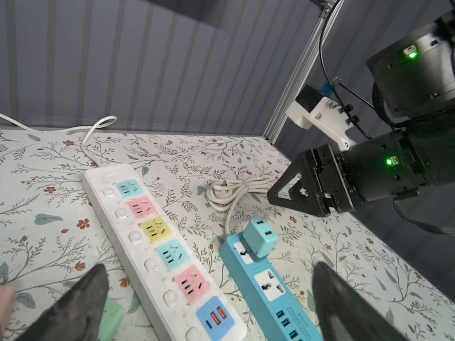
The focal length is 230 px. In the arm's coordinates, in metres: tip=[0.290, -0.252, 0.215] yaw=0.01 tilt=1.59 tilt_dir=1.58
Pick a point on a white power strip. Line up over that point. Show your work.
White power strip: at (194, 319)
Going straight down, the gripper lands: below the picture
Gap right in the picture ≈ 0.043 m
Gap up in the picture ≈ 0.083 m
Picture right, in the arm's axes = (cos(yaw), sin(yaw)) = (cos(0.01), sin(0.01)) = (1.000, 0.010)
Picture up, in the arm's axes = (-sin(yaw), cos(yaw)) = (-0.010, 1.000)
Move = gap right * picture right + gap up * picture up = 0.043 * (1.000, 0.010) + 0.083 * (-0.010, 1.000) = (0.042, 0.083) m
New position = tip + move = (0.290, -0.252) + (0.042, 0.083) = (0.332, -0.169) m
Distance to move = sqrt(0.042^2 + 0.083^2) = 0.093 m
Lined up before moving (within 0.02 m)? 0.093 >= 0.02, so no
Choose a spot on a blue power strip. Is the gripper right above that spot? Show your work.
Blue power strip: at (289, 330)
Going straight down, the gripper lands: below the picture
Gap right in the picture ≈ 0.157 m
Gap up in the picture ≈ 0.089 m
Picture right, in the arm's axes = (cos(yaw), sin(yaw)) = (cos(0.01), sin(0.01)) = (1.000, 0.010)
Picture up, in the arm's axes = (-sin(yaw), cos(yaw)) = (-0.010, 1.000)
Move = gap right * picture right + gap up * picture up = 0.157 * (1.000, 0.010) + 0.089 * (-0.010, 1.000) = (0.156, 0.091) m
New position = tip + move = (0.290, -0.252) + (0.156, 0.091) = (0.446, -0.161) m
Distance to move = sqrt(0.156^2 + 0.091^2) = 0.181 m
Lined up (within 0.02 m)? 0.181 >= 0.02, so no
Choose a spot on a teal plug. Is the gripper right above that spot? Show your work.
Teal plug: at (260, 237)
Going straight down, the gripper lands: below the picture
Gap right in the picture ≈ 0.121 m
Gap up in the picture ≈ 0.171 m
Picture right, in the arm's axes = (cos(yaw), sin(yaw)) = (cos(0.01), sin(0.01)) = (1.000, 0.010)
Picture up, in the arm's axes = (-sin(yaw), cos(yaw)) = (-0.010, 1.000)
Move = gap right * picture right + gap up * picture up = 0.121 * (1.000, 0.010) + 0.171 * (-0.010, 1.000) = (0.119, 0.172) m
New position = tip + move = (0.290, -0.252) + (0.119, 0.172) = (0.409, -0.080) m
Distance to move = sqrt(0.119^2 + 0.172^2) = 0.209 m
Lined up (within 0.02 m)? 0.209 >= 0.02, so no
